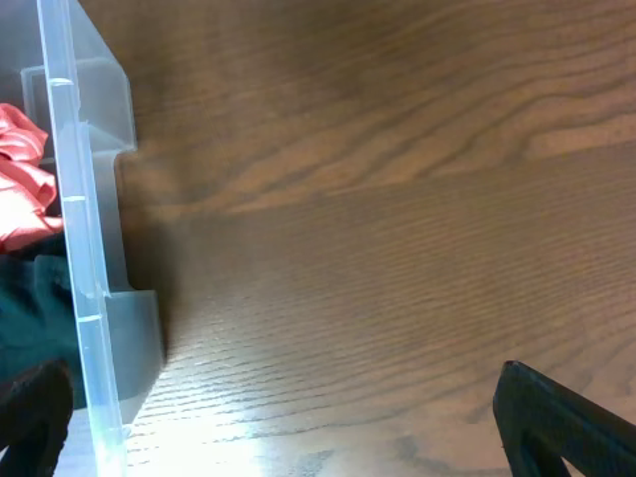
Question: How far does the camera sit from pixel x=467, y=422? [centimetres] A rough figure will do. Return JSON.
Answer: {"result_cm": 32}

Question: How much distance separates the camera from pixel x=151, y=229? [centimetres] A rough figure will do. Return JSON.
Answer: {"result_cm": 31}

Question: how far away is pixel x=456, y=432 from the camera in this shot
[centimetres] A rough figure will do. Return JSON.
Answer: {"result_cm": 32}

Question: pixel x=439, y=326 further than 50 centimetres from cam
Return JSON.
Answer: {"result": false}

